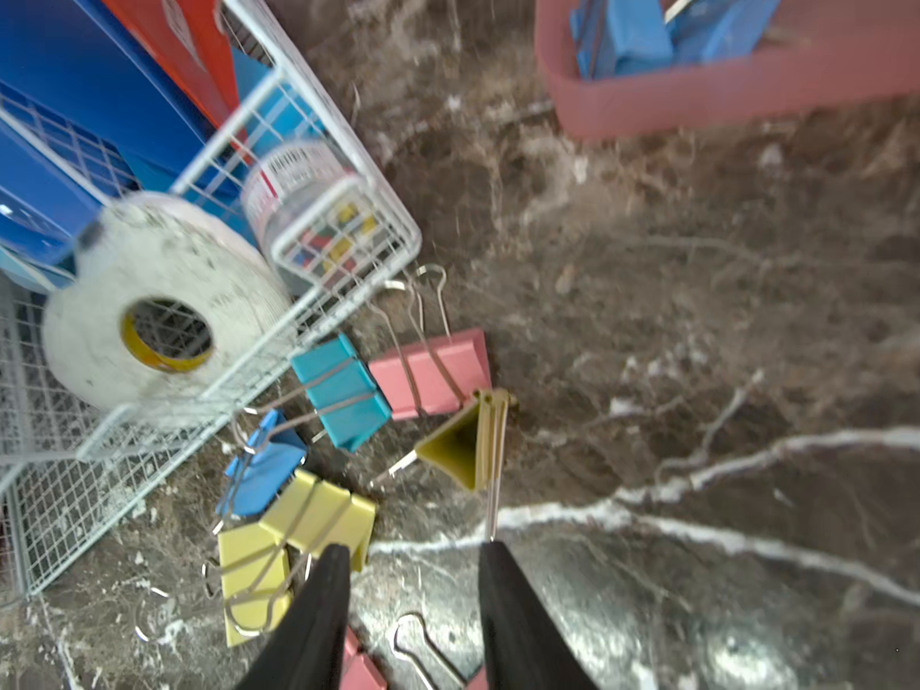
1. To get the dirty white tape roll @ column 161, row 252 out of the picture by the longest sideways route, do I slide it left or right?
right
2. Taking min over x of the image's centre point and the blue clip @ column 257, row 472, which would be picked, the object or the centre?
the object
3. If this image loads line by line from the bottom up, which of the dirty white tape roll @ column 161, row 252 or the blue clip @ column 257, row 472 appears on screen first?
the blue clip
